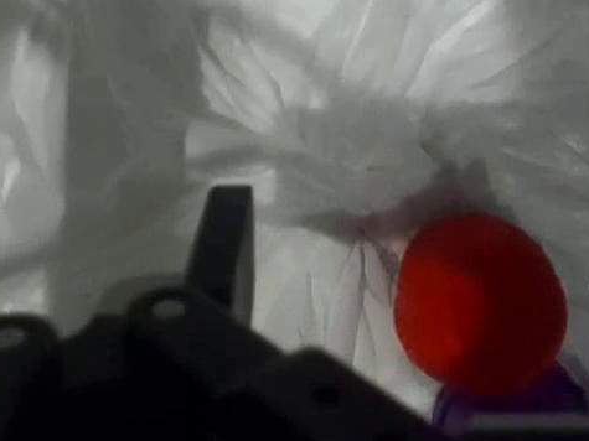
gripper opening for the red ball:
44 mm
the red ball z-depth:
218 mm
